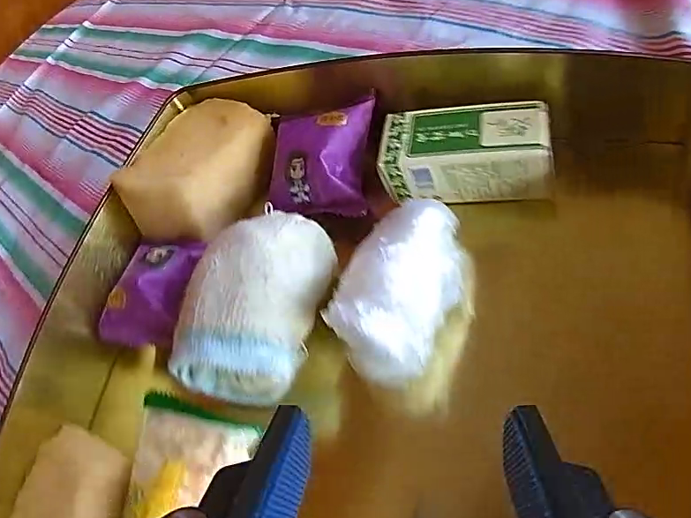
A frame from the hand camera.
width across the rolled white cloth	4.2 centimetres.
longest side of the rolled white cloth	6.6 centimetres.
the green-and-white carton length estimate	7.1 centimetres.
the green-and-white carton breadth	4.2 centimetres.
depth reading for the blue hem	18.9 centimetres.
